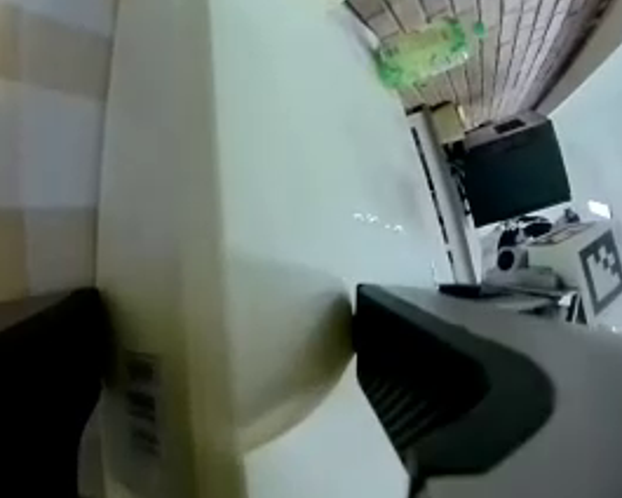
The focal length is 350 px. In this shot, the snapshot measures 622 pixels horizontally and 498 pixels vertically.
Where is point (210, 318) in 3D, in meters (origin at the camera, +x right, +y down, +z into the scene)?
(-0.020, 0.015, 0.072)

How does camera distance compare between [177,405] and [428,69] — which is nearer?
[177,405]

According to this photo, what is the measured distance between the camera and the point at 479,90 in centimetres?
144.0

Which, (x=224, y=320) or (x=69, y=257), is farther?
(x=69, y=257)

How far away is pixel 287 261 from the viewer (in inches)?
3.57

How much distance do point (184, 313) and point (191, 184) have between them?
0.091 feet

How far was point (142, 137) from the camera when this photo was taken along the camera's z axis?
0.084m

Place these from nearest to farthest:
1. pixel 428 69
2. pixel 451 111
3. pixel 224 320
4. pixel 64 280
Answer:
pixel 224 320, pixel 64 280, pixel 428 69, pixel 451 111

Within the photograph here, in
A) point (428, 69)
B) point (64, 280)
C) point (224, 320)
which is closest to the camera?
point (224, 320)

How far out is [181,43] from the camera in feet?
0.255

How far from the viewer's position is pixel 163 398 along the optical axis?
0.076 m

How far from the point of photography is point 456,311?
79 millimetres

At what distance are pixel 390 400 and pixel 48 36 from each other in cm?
15.2

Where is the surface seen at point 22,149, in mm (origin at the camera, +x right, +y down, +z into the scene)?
(-85, -24, 81)

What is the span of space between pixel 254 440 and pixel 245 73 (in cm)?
8.7

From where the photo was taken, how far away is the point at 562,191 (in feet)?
4.927

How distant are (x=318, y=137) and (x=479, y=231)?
1834mm

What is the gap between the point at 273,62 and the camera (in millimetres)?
95

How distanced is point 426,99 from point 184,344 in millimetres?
1492

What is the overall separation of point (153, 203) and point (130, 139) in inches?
0.92

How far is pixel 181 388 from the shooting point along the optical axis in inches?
2.89

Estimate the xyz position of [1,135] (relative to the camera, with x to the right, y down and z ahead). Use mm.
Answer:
(-89, -27, 75)

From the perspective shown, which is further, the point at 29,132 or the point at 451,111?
the point at 451,111
